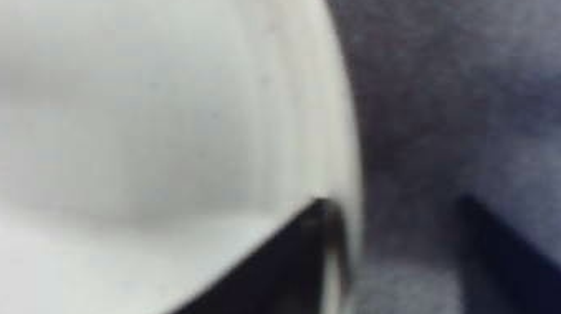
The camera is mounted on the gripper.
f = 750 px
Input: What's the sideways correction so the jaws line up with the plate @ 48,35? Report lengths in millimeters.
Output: 65 left
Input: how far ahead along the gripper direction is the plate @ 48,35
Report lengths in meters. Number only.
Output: 0.022
